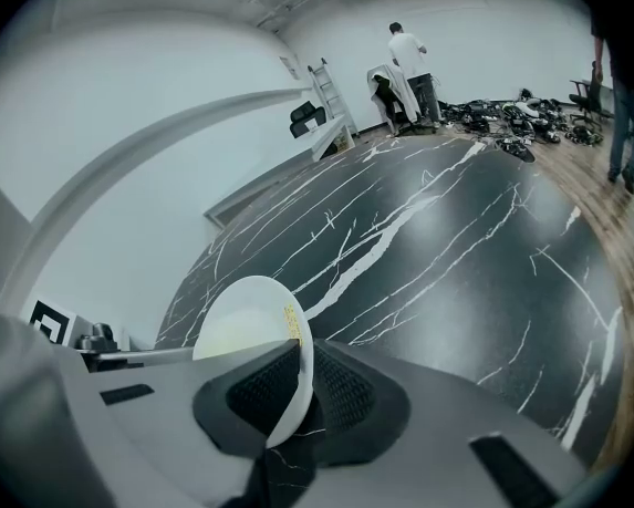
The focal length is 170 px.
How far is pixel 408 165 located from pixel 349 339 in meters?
0.28

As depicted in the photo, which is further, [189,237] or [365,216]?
[189,237]

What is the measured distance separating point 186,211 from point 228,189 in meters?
0.37

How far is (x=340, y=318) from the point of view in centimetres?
13.9

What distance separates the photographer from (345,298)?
15.0 centimetres

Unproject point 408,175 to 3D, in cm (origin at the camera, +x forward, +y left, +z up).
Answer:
(22.7, -14.1, 12.0)

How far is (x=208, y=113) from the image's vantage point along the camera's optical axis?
3.583 feet

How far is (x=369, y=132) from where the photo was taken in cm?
315.0

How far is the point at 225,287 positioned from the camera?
0.877 feet

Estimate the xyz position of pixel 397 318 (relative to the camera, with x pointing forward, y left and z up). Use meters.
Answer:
(0.117, -0.062, -0.049)

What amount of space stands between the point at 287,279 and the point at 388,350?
0.452 ft

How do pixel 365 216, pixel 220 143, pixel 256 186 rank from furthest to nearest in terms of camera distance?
pixel 220 143 → pixel 256 186 → pixel 365 216

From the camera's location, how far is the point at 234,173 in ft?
4.42

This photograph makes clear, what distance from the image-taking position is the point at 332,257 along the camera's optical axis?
0.632 feet

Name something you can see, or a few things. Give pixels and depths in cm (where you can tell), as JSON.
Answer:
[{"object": "person", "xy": [406, 62]}, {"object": "veined bench", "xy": [450, 245], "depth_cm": 13.0}]

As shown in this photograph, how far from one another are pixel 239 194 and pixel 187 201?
1.652 ft

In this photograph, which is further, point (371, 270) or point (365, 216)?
point (365, 216)

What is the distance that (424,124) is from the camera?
1963 millimetres
